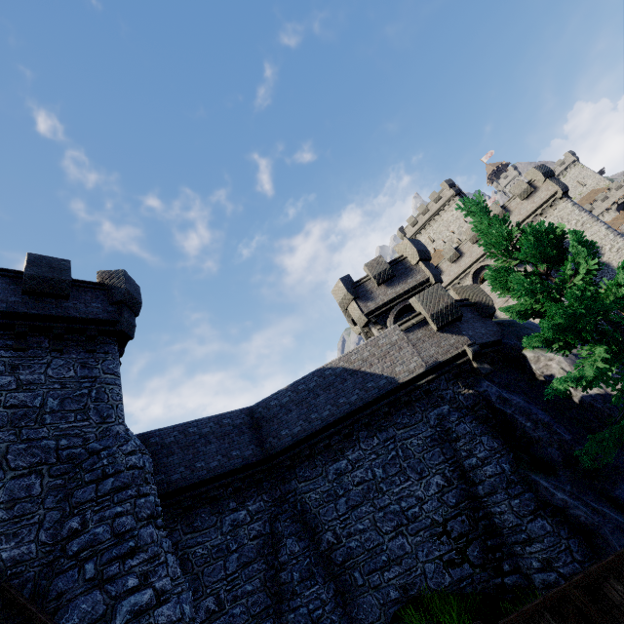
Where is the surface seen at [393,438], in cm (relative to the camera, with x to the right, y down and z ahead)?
(350, 542, 1340)

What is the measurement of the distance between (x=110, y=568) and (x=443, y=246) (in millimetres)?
52758

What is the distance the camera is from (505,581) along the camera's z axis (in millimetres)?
10289

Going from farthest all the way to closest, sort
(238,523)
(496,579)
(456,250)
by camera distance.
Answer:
(456,250)
(238,523)
(496,579)

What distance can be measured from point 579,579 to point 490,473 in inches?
146

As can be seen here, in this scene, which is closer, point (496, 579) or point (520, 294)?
point (520, 294)

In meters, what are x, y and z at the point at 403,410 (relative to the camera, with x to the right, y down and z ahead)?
(4.01, 4.36, 13.73)

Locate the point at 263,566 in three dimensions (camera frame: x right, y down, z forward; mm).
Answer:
(-1850, 9774, 11961)

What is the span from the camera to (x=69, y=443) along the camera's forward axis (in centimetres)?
969

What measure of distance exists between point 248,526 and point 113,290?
1140cm

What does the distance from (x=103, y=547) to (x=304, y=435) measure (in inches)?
309

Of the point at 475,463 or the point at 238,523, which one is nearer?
the point at 475,463

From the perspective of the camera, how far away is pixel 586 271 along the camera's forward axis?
8.62m

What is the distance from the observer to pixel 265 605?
36.9 ft

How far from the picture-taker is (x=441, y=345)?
1398 cm

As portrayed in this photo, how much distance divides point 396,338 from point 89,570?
12.8 meters

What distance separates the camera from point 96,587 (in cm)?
762

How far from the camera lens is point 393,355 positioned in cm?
1440

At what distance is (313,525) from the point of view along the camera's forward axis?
13.0 m

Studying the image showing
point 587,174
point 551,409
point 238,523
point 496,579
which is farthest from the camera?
point 587,174

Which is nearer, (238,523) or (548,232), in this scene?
(548,232)

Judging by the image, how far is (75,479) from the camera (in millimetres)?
9148

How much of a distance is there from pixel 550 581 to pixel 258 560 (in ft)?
31.7
